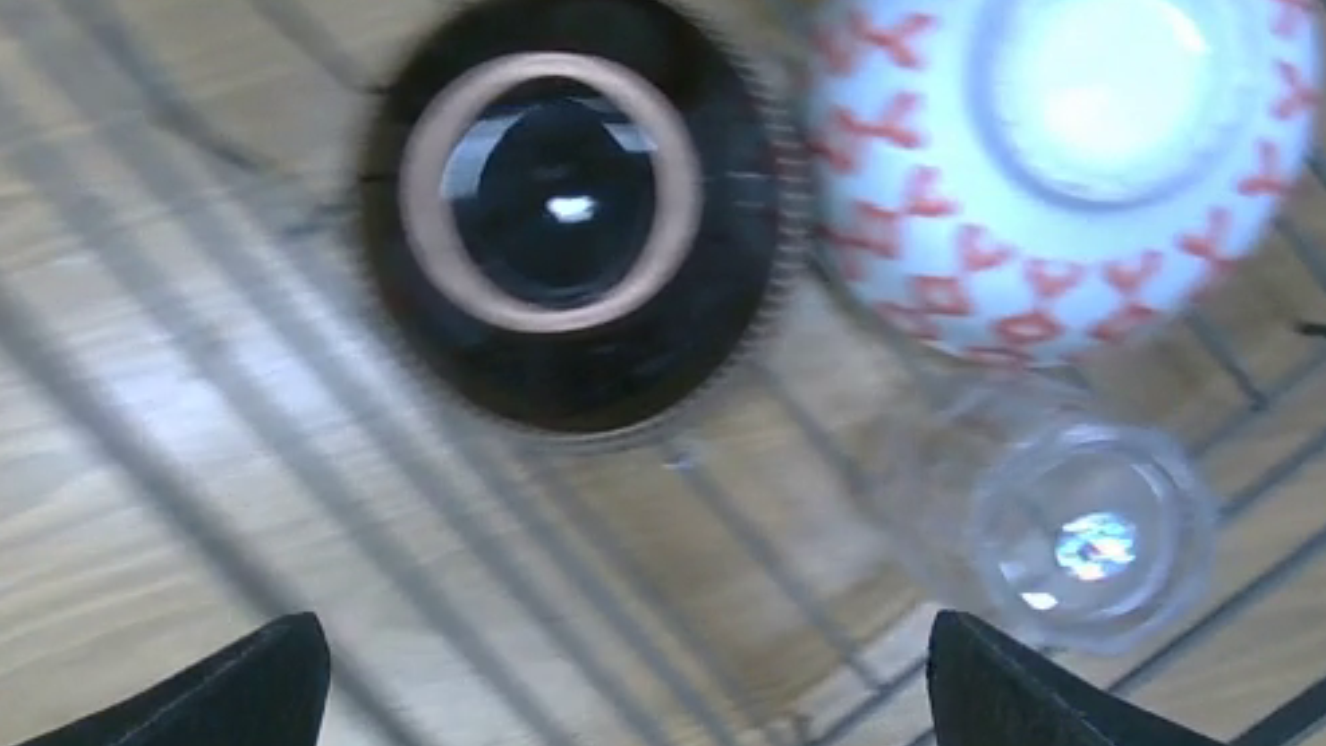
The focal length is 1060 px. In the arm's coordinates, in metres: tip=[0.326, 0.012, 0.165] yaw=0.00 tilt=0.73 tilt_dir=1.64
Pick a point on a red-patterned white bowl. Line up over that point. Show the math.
Red-patterned white bowl: at (1061, 108)
Where the gripper would land: (673, 497)
Offset right in the picture ≈ 0.079 m
Offset up in the picture ≈ 0.087 m
Picture right, in the arm's axes = (cos(yaw), sin(yaw)) = (cos(0.00), sin(0.00)) = (1.000, 0.000)
Picture up, in the arm's axes = (-sin(yaw), cos(yaw)) = (0.000, 1.000)
Move = offset right × picture right + offset up × picture up = 0.079 × (1.000, 0.000) + 0.087 × (0.000, 1.000) = (0.079, 0.087) m
New position = tip + move = (0.326, 0.012) + (0.079, 0.087) = (0.405, 0.099) m
Length of the move = √(0.079² + 0.087²) = 0.118 m
Already lined up (within 0.02 m)? 0.118 ≥ 0.02, so no
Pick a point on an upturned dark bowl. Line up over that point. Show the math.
Upturned dark bowl: at (570, 202)
Where the gripper would land: (673, 497)
Offset right in the picture ≈ -0.015 m
Offset up in the picture ≈ 0.070 m
Picture right, in the arm's axes = (cos(yaw), sin(yaw)) = (cos(0.00), sin(0.00)) = (1.000, 0.000)
Picture up, in the arm's axes = (-sin(yaw), cos(yaw)) = (0.000, 1.000)
Move = offset right × picture right + offset up × picture up = -0.015 × (1.000, 0.000) + 0.070 × (0.000, 1.000) = (-0.015, 0.070) m
New position = tip + move = (0.326, 0.012) + (-0.015, 0.070) = (0.311, 0.082) m
Length of the move = √((-0.015)² + 0.070²) = 0.072 m
Already lined up (within 0.02 m)? 0.072 ≥ 0.02, so no
